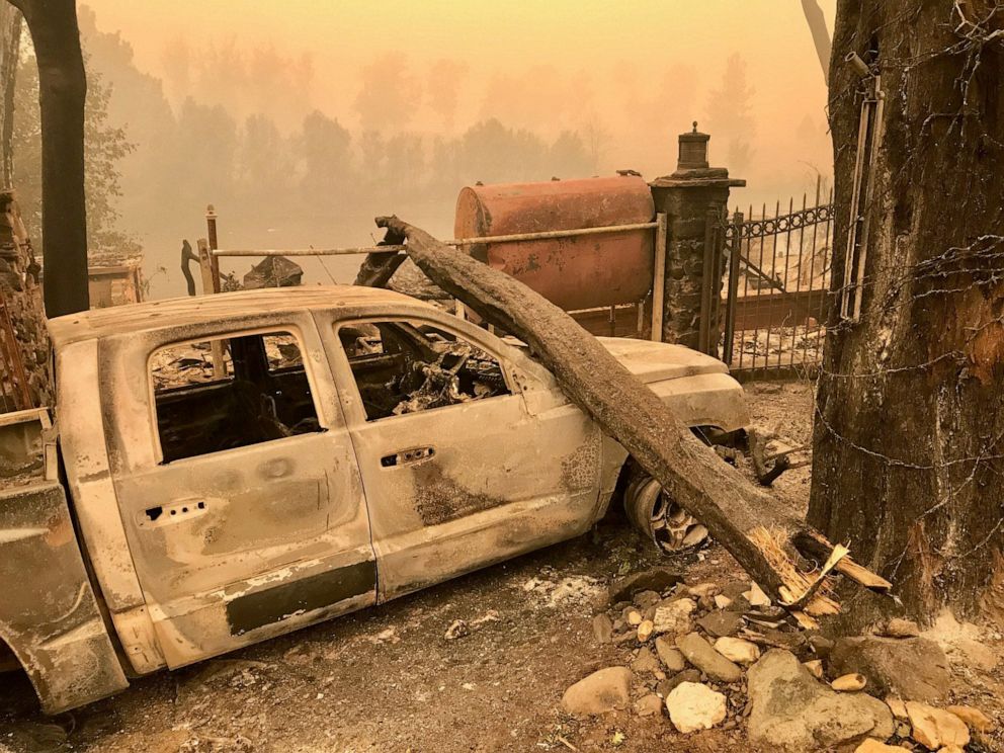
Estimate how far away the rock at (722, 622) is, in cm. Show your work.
Edges: (697, 623), (740, 615)
Actual size ~ 21.1 cm
Size in the image = sqrt((740 - 697)**2 + (623 - 615)**2) = 44 px
Focal length ~ 690 px
Distance from the camera = focal length * actual size / size in the image = 690 * 21.1 / 44 = 330.9 cm
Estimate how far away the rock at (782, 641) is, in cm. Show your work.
Edges: (754, 633), (806, 641)
Actual size ~ 24.5 cm
Size in the image = sqrt((806 - 754)**2 + (641 - 633)**2) = 53 px
Distance from the camera = focal length * actual size / size in the image = 690 * 24.5 / 53 = 319.0 cm
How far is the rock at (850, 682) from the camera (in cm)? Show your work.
Edges: (830, 683), (866, 681)
Actual size ~ 15.2 cm
Size in the image = sqrt((866 - 830)**2 + (683 - 681)**2) = 36 px
Distance from the camera = focal length * actual size / size in the image = 690 * 15.2 / 36 = 291.3 cm
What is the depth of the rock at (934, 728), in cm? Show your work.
Edges: (908, 720), (970, 737)
Actual size ~ 24.1 cm
Size in the image = sqrt((970 - 908)**2 + (737 - 720)**2) = 64 px
Distance from the camera = focal length * actual size / size in the image = 690 * 24.1 / 64 = 259.8 cm
